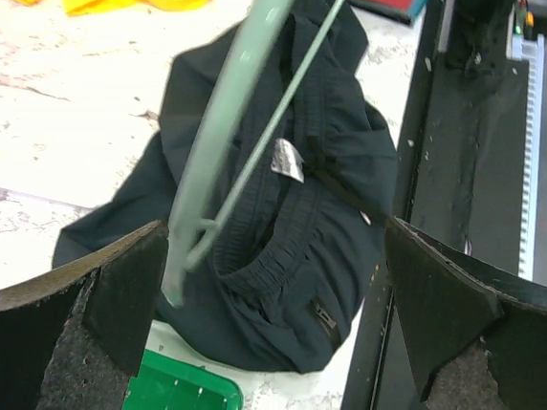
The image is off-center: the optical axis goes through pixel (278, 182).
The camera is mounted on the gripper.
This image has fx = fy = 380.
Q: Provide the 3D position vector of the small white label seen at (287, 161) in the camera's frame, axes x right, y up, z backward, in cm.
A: (0.9, 2.1, -39.1)
